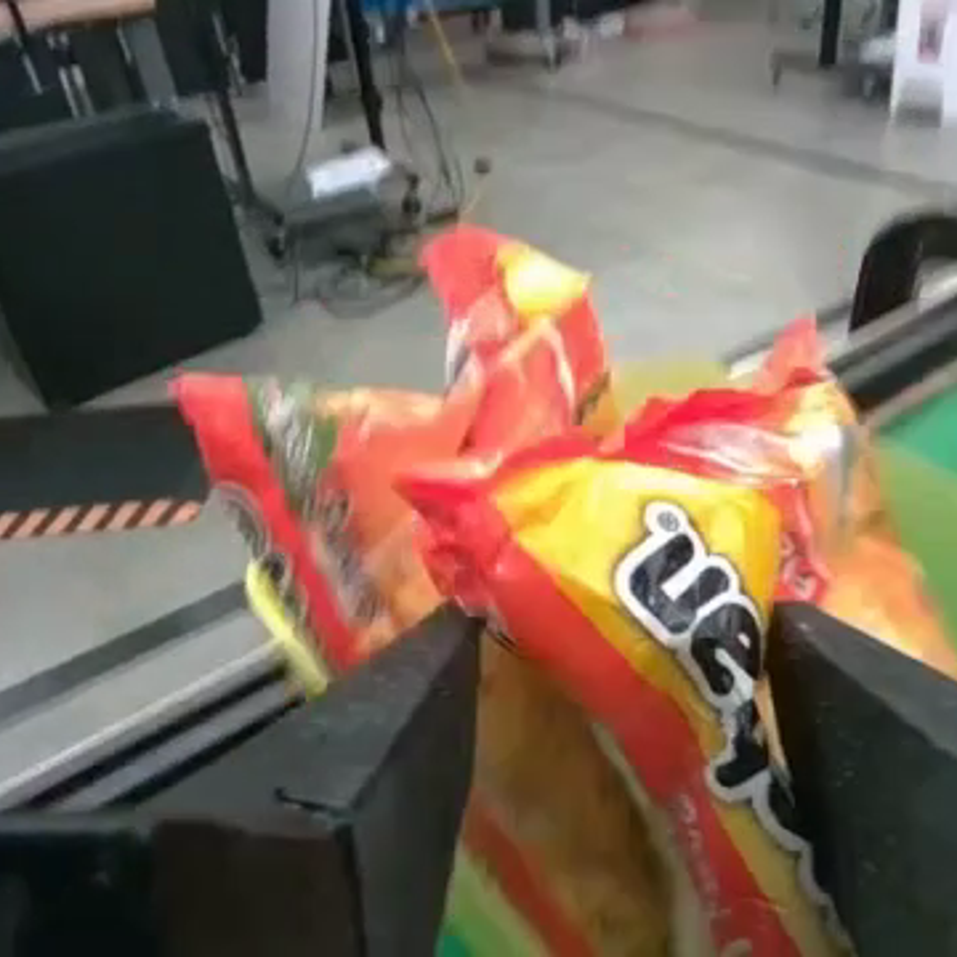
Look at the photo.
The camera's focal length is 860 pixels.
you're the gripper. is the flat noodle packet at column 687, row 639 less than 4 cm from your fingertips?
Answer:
yes
